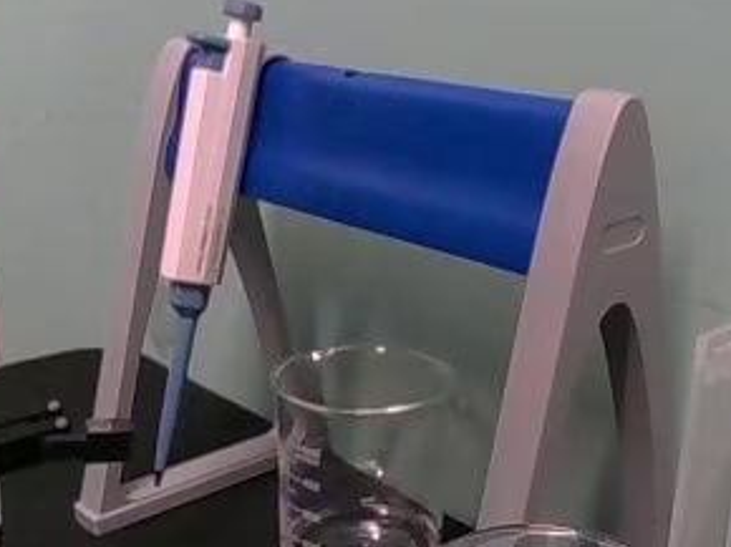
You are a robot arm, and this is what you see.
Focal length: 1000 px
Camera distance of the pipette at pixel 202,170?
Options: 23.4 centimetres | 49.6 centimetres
49.6 centimetres
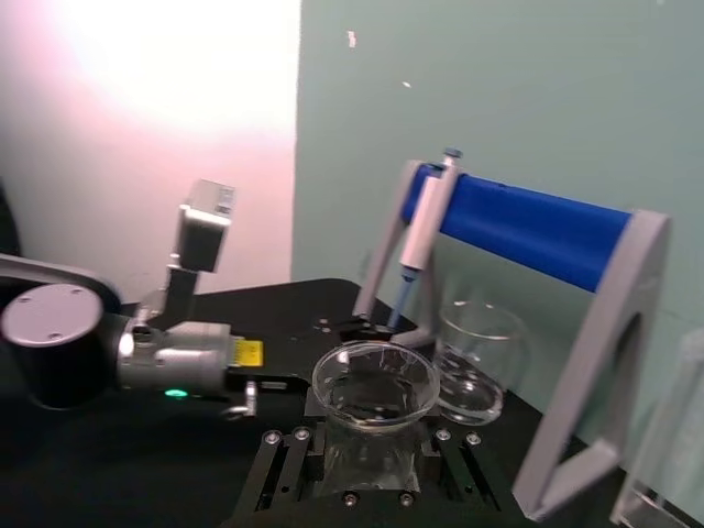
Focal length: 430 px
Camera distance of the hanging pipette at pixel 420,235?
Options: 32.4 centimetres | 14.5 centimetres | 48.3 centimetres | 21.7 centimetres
48.3 centimetres
